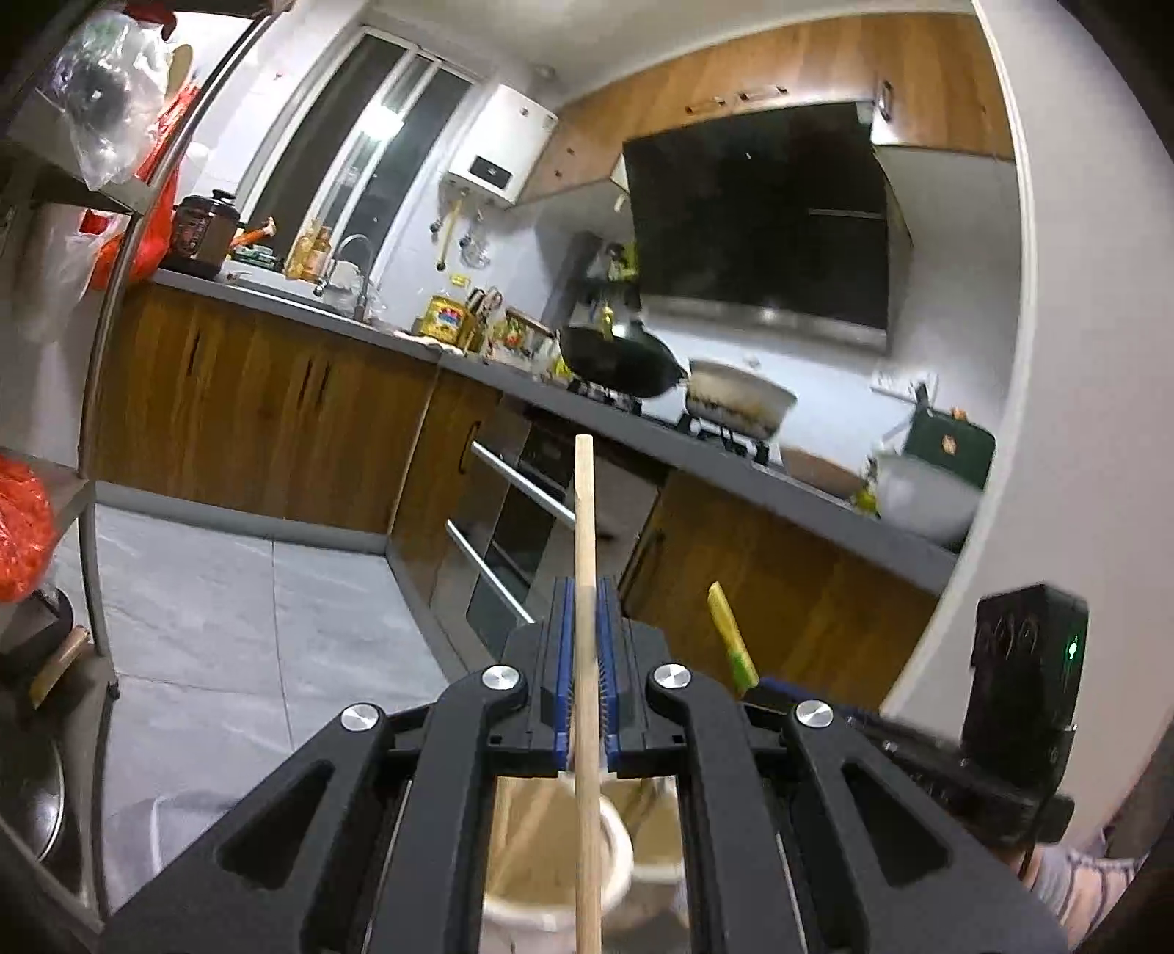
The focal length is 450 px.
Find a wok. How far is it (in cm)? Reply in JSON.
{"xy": [633, 362], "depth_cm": 109.4}
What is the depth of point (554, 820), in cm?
15.5
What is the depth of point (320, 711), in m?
0.772
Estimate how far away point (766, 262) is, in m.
1.043
